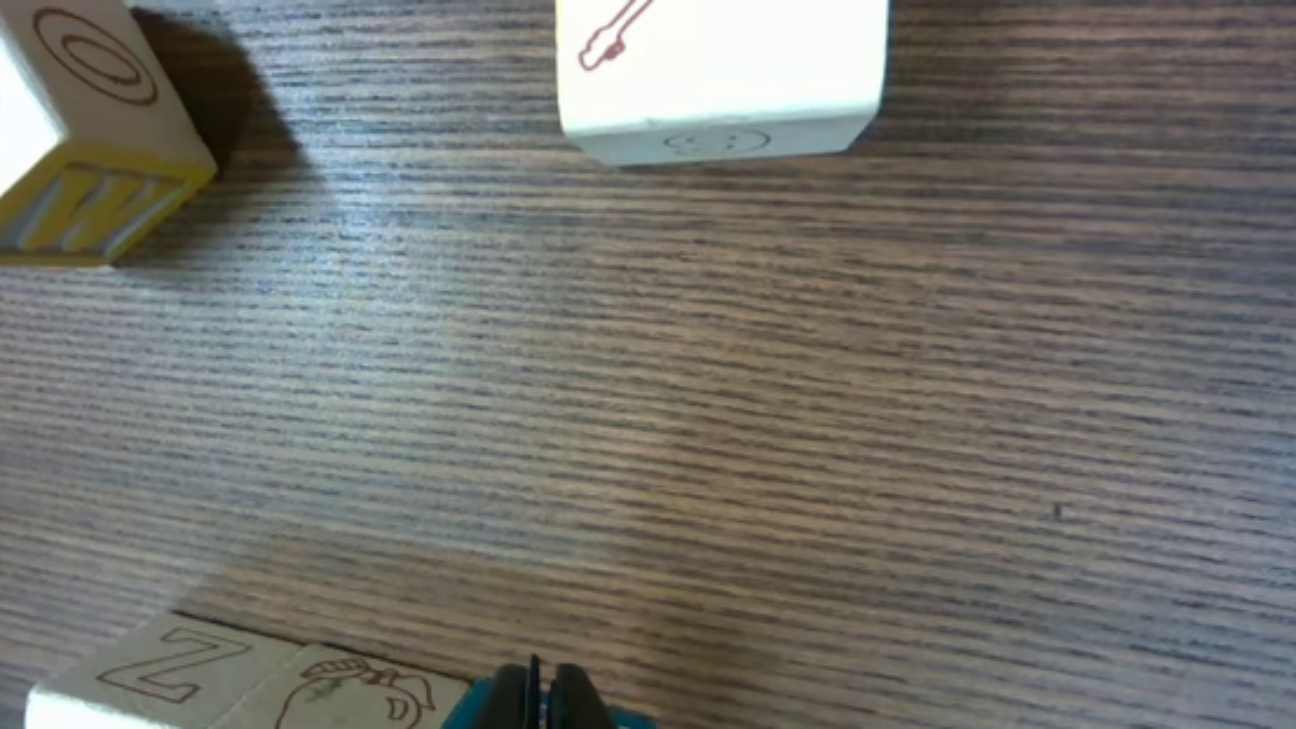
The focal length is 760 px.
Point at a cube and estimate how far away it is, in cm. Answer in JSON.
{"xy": [739, 78], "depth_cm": 7.0}
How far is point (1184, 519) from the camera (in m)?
0.094
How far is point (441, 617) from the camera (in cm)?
12.4
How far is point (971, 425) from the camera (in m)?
0.098
